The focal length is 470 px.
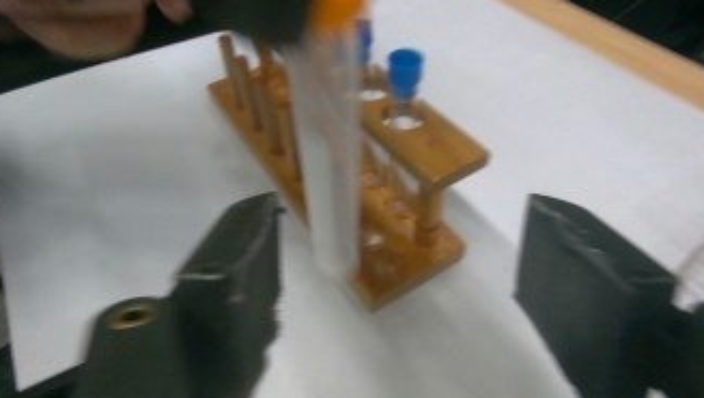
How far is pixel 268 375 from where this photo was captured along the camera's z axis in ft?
0.775

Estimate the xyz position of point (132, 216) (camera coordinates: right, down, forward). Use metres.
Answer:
(-0.146, 0.011, 0.311)

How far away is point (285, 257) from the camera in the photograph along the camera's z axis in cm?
28.7

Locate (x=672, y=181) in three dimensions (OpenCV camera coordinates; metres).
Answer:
(0.224, -0.012, 0.324)

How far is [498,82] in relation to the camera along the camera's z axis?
40.7 centimetres

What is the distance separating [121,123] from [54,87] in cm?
9.4

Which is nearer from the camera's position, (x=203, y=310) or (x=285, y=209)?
(x=203, y=310)

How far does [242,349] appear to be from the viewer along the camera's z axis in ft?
0.239

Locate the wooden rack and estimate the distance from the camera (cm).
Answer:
(438, 149), 22.3 cm

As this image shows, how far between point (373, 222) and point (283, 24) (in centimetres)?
20.8

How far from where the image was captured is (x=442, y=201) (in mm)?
247

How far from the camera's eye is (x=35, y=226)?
30.6 cm

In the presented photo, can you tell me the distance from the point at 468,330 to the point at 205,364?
203 mm

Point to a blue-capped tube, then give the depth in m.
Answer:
[401, 67], 0.207 m

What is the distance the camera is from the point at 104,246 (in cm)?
29.4

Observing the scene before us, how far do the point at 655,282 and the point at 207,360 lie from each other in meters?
0.067

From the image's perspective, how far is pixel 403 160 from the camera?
223 mm

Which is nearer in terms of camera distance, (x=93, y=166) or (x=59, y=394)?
(x=59, y=394)

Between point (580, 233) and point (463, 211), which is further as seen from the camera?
point (463, 211)
